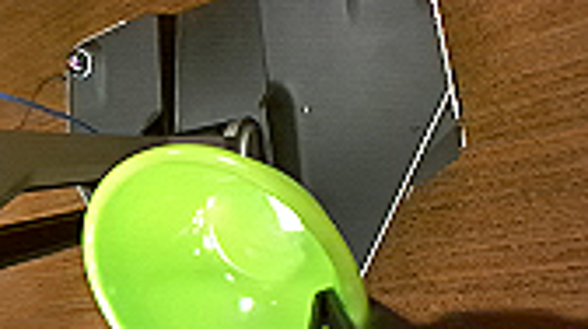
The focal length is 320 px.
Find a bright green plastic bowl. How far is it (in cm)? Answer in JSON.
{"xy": [215, 246], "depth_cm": 16.7}
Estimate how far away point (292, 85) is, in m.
0.434
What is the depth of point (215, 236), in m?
0.166
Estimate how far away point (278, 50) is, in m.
0.443
